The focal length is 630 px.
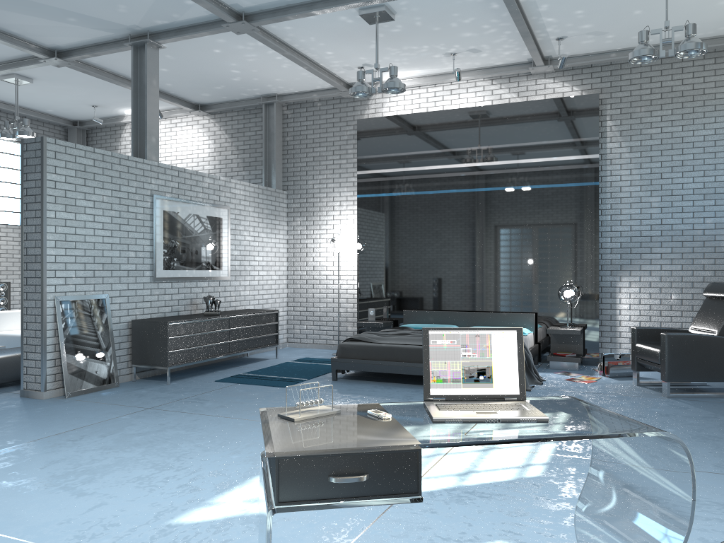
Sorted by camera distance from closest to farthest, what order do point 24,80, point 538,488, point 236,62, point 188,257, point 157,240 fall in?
1. point 538,488
2. point 157,240
3. point 188,257
4. point 236,62
5. point 24,80

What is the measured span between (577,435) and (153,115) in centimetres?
668

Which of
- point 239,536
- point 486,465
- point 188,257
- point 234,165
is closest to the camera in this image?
point 239,536

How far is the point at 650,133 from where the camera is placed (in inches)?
312

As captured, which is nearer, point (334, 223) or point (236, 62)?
point (236, 62)

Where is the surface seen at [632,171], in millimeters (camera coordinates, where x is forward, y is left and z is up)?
(8006, -3453, 1277)

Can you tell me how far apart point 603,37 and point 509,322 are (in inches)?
145

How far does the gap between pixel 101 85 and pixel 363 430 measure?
29.5 feet

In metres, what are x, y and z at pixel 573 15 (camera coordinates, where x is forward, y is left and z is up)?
(6.81, -2.30, 2.78)

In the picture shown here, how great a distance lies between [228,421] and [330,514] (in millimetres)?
2142

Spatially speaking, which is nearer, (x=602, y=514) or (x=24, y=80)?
(x=602, y=514)

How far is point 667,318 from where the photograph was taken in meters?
7.84

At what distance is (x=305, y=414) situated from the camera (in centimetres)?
214

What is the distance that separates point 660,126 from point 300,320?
19.0 ft

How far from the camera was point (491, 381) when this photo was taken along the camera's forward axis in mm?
2325

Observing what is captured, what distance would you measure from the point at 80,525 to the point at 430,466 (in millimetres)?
1989

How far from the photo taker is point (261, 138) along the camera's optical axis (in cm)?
1027

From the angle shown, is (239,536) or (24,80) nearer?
(239,536)

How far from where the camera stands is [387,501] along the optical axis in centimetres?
179

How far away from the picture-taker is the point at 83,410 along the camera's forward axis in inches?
216

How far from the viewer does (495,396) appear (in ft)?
7.59

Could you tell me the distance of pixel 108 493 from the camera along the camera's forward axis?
3.43 meters

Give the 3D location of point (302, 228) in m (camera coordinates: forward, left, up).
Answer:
(9.96, 0.94, 0.69)
